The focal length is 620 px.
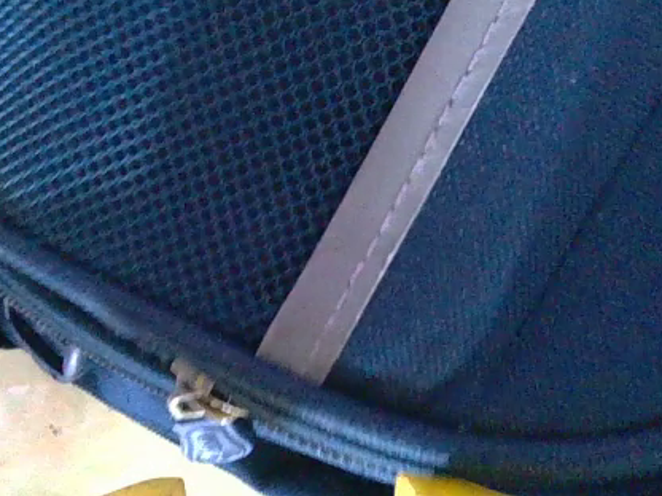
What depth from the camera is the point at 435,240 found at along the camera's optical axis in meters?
0.09

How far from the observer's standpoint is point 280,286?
92mm

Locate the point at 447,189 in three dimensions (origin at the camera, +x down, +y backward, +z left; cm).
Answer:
(-0.8, -9.1, -1.7)

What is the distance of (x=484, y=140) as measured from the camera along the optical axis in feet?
0.30

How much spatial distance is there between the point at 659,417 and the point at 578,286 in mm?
21

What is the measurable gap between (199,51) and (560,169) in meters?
0.06

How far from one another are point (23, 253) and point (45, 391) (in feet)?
0.46

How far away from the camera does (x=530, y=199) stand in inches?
3.62

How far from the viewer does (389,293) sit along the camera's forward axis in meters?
0.09

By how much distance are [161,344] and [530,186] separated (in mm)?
58

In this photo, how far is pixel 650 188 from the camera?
3.74 inches

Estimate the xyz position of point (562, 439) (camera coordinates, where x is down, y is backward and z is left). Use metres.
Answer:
(0.027, -0.090, -0.033)

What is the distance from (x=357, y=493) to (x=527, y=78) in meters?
0.08

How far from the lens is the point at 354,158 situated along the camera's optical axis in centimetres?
9.3

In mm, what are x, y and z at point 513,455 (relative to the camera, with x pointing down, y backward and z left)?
(29, -87, -25)

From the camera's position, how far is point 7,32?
9.7 centimetres

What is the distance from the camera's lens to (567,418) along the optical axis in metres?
0.09

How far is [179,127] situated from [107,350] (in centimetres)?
3.6
